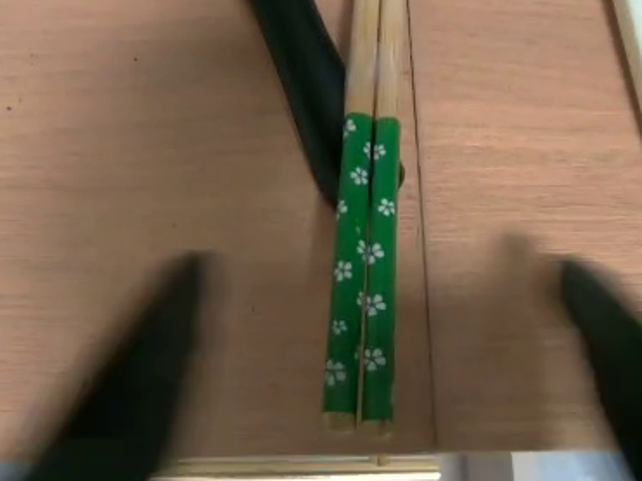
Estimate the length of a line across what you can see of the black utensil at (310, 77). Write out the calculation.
Real size ~ 1.8 cm
Opposite edges: (284, 88), (343, 64)
Size in pixels = sqrt((343 - 284)**2 + (88 - 64)**2) = 64 px
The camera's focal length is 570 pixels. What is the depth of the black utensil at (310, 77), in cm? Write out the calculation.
Distance = focal length * real size / size in pixels = 570 * 1.8 / 64 = 16.0 cm
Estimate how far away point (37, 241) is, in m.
0.15
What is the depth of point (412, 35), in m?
0.18
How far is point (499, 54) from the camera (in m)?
0.18
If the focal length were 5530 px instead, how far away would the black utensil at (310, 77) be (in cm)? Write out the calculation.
Distance = focal length * real size / size in pixels = 5530 * 1.8 / 64 = 155.5 cm
